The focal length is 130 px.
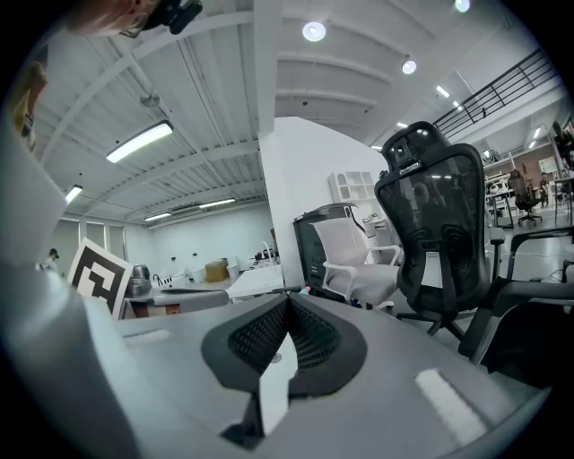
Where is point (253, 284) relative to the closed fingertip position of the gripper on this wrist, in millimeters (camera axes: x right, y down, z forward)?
(-284, 423, 947)

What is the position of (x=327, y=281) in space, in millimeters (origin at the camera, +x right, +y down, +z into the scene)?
(307, 428, 995)

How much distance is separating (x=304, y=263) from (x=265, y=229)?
343.3 cm

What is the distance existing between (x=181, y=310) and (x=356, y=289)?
860 mm

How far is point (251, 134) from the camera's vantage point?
197.3 cm

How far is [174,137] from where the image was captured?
4.863 feet

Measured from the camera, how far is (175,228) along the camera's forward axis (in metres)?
4.387

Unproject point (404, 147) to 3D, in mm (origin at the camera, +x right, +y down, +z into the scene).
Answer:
(442, -306, 379)

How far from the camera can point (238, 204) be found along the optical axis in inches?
183.95

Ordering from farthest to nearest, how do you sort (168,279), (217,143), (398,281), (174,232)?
(174,232), (168,279), (217,143), (398,281)

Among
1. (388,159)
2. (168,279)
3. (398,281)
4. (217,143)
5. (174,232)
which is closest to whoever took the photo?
(388,159)

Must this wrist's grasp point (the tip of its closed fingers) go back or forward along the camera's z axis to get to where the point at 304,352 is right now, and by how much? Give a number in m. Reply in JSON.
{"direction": "back", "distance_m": 0.027}

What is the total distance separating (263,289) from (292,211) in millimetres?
1086

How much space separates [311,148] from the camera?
2.587m

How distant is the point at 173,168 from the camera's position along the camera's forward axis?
1984 millimetres

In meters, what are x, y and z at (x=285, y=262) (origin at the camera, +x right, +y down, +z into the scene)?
(-0.036, 0.449, 1.702)

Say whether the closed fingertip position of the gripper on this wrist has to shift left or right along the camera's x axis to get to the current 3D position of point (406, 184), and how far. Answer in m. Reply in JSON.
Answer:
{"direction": "right", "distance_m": 0.516}

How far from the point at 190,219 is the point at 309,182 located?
4504 mm

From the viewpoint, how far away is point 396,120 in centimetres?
365.9

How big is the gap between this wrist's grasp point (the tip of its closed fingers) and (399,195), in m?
0.697

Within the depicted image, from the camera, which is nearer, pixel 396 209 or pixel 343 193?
pixel 396 209

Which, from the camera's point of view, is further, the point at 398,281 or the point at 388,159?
the point at 398,281

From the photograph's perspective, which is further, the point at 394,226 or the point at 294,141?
the point at 294,141

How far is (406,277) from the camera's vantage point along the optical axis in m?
0.572

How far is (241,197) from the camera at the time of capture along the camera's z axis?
440.1 cm

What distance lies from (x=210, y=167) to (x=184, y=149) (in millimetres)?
637

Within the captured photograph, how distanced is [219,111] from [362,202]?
2861mm
